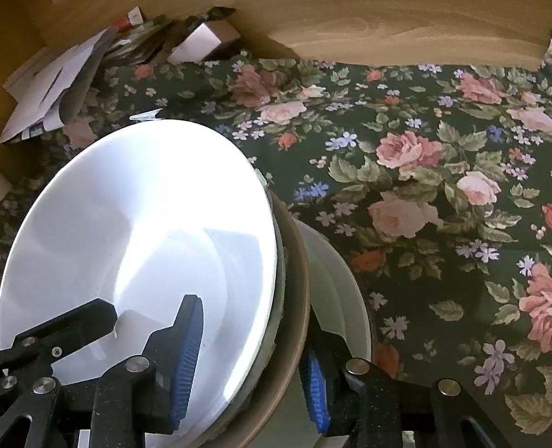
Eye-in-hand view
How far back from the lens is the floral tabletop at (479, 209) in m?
Looks like 0.189m.
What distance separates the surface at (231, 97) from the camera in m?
I'd say 0.351m.
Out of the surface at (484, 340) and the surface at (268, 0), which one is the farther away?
The surface at (268, 0) sits farther back.
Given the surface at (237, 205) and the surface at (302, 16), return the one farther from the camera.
The surface at (302, 16) is the farther one.
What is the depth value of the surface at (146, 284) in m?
Somewhere near 0.146m.
